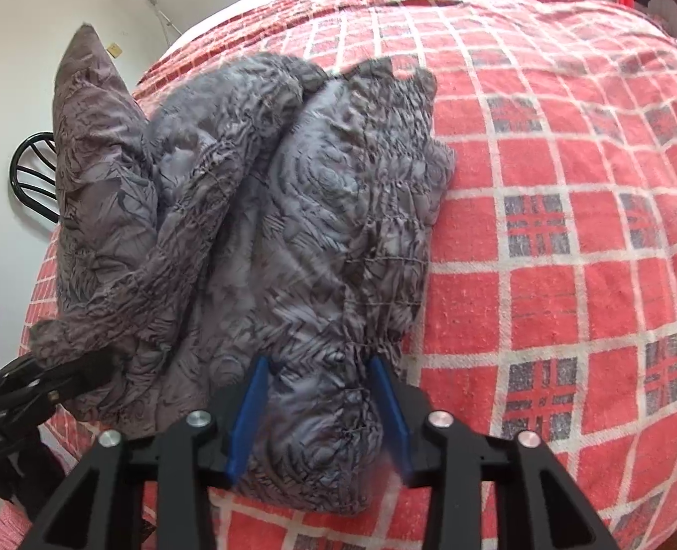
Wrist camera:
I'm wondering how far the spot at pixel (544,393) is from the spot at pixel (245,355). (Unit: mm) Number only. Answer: 145
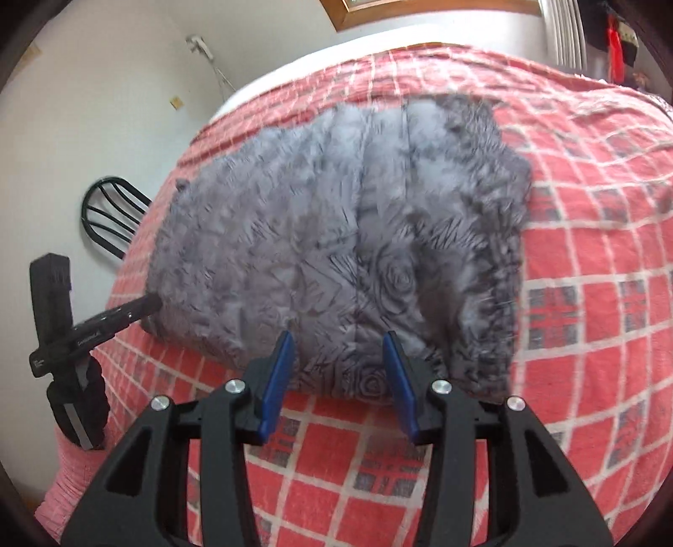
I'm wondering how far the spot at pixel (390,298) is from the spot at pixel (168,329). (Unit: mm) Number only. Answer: 221
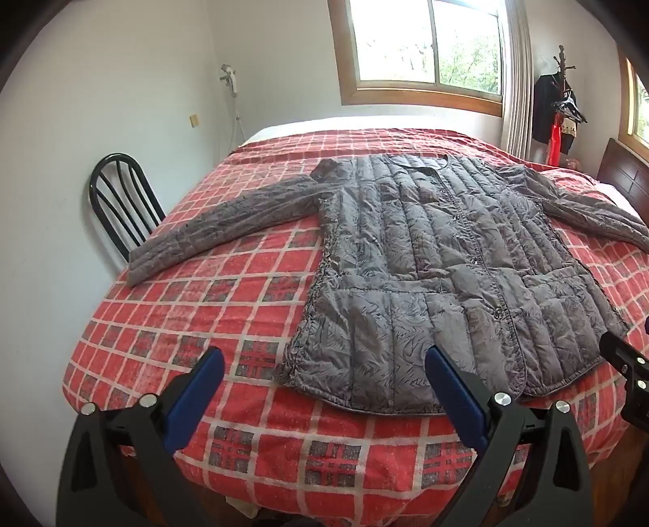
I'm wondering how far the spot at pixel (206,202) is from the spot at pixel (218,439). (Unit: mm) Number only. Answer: 554
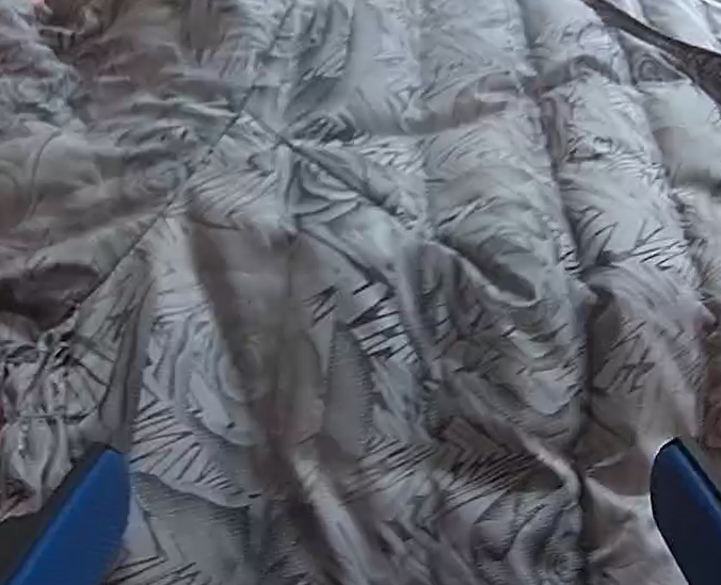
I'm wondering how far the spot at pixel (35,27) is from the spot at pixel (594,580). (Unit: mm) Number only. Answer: 233
